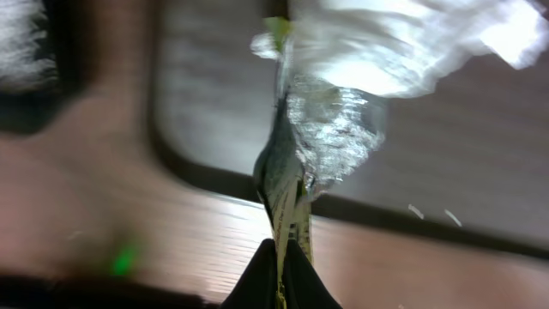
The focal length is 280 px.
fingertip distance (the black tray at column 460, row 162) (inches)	6.7
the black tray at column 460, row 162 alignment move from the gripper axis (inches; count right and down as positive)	5.2, 0.8
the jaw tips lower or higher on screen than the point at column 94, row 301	higher
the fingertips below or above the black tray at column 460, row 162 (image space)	below
